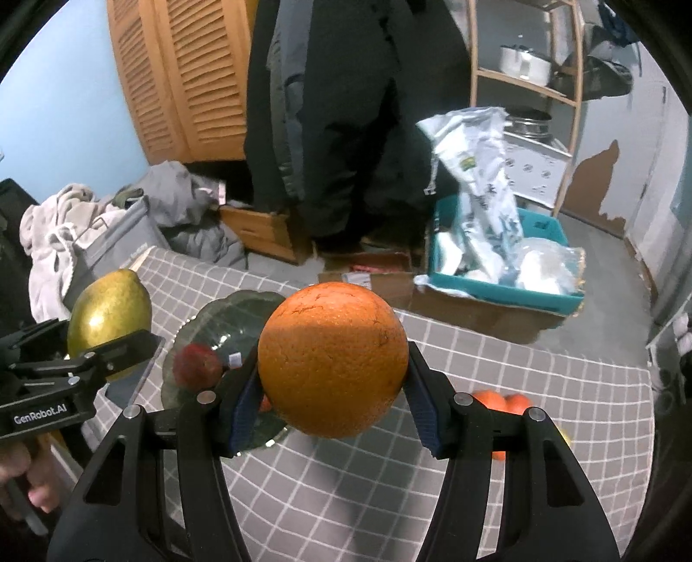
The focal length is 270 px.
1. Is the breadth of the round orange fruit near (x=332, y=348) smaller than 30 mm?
no
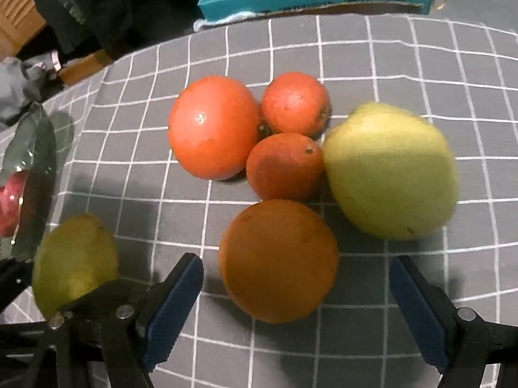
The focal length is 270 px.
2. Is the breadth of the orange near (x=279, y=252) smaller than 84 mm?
yes
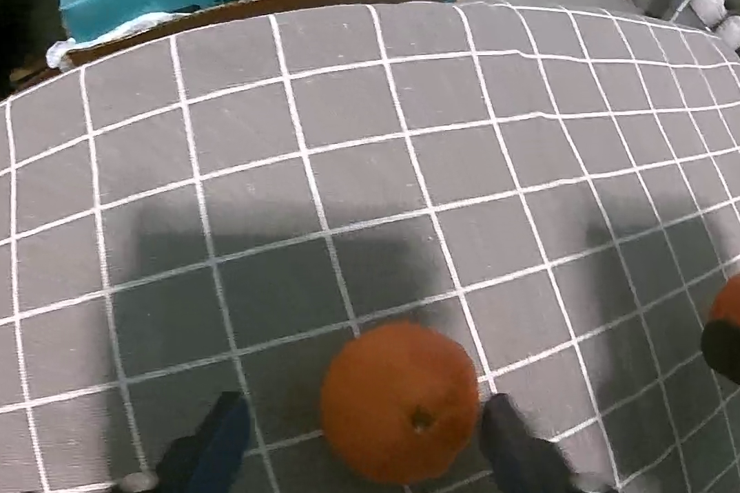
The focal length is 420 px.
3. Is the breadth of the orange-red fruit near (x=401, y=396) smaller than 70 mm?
yes
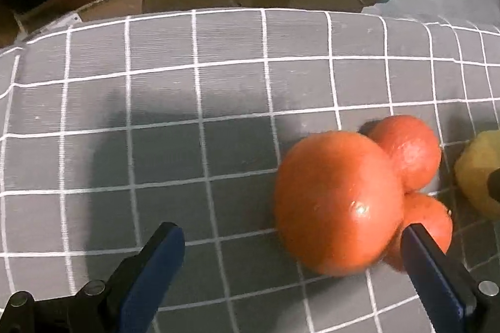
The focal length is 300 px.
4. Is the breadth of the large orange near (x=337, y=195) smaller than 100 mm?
yes
